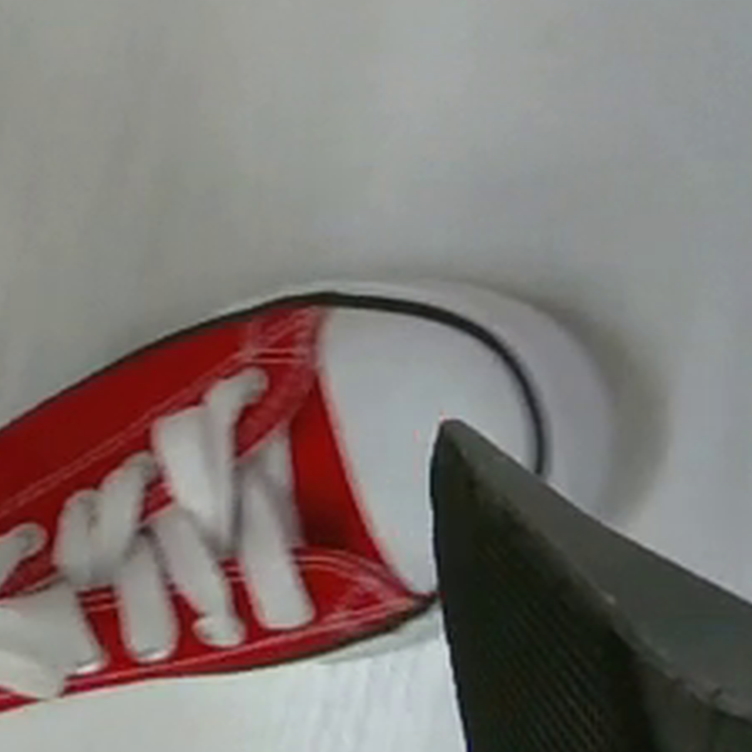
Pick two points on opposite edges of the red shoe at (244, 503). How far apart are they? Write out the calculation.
Physical size ~ 7.9 cm
Edges: (210, 325), (276, 664)
Size in pixels = sqrt((276 - 210)**2 + (664 - 325)**2) = 345 px
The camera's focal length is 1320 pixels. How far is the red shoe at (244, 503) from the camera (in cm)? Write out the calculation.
Distance from the camera = focal length * physical size / size in pixels = 1320 * 7.9 / 345 = 30.2 cm
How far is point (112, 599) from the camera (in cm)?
29.4
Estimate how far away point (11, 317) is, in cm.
38.4
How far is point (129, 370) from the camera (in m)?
0.322
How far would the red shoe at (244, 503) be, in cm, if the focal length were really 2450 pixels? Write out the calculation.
Distance from the camera = focal length * physical size / size in pixels = 2450 * 7.9 / 345 = 56.1 cm
